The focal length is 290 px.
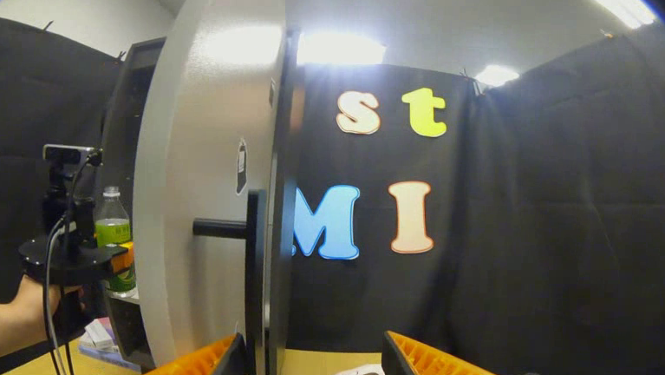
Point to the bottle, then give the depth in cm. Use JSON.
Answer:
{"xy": [113, 228], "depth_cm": 28.3}

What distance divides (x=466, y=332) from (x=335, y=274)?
1.834ft

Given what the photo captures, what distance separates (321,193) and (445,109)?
682mm

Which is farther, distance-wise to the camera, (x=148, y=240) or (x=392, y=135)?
(x=392, y=135)

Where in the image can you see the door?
(200, 182)

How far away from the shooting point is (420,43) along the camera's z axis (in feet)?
3.861

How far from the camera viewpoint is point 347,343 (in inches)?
33.96

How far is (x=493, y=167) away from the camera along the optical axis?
3.118 feet

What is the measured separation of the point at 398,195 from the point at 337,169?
0.813 feet

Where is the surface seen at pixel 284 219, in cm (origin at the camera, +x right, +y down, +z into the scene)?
(-7.8, 5.8, 44.6)

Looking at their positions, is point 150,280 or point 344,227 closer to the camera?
point 150,280

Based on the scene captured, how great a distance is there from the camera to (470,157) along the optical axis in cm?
104.0

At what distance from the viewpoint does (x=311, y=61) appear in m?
1.150

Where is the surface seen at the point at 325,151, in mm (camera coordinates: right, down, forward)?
(-25, -154, 1035)

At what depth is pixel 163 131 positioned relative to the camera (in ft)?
0.322

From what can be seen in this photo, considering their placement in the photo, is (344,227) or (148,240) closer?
(148,240)

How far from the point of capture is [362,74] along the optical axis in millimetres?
1129

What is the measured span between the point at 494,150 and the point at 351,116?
0.593m

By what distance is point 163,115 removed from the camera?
99mm
